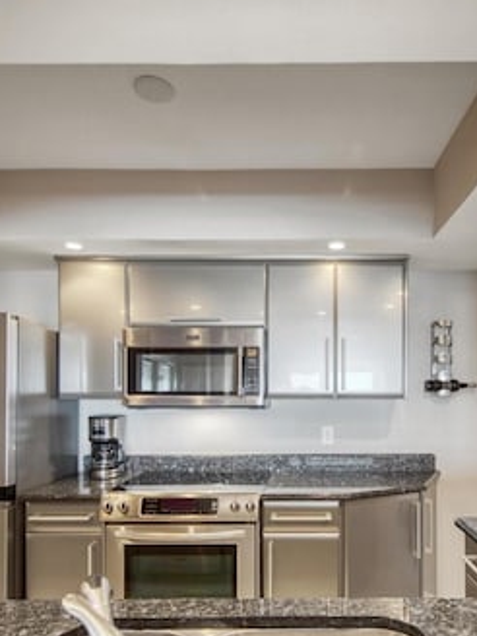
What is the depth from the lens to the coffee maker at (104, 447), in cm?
317.4
